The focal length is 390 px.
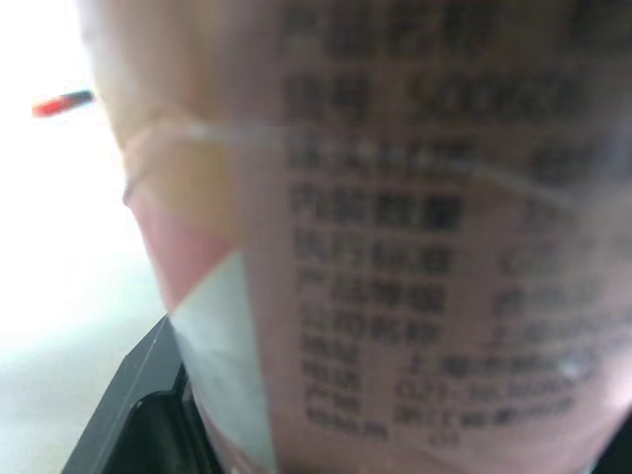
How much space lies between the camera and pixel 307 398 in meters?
0.06

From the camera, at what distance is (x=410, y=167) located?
45 millimetres

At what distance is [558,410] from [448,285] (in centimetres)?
2.7

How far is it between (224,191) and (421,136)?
0.03m

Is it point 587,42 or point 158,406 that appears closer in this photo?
point 587,42

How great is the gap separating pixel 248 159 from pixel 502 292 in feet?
0.12

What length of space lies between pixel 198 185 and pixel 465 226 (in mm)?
34

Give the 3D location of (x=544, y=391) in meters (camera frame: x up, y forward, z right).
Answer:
(-0.021, 0.053, 0.031)

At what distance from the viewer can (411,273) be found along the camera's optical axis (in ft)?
0.16

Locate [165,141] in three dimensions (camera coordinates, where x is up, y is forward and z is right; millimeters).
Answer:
(13, 51, -20)

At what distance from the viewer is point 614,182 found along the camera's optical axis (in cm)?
4.4

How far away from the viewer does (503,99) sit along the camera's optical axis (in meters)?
0.04

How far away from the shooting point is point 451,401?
0.05 m

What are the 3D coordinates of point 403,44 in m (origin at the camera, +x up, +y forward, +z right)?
(0.022, 0.043, 0.009)

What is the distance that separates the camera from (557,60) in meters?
0.04

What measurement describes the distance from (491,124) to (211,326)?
4.5cm

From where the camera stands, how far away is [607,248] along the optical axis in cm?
4.7

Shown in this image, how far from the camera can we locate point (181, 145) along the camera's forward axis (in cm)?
5.0

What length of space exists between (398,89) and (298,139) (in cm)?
1.3
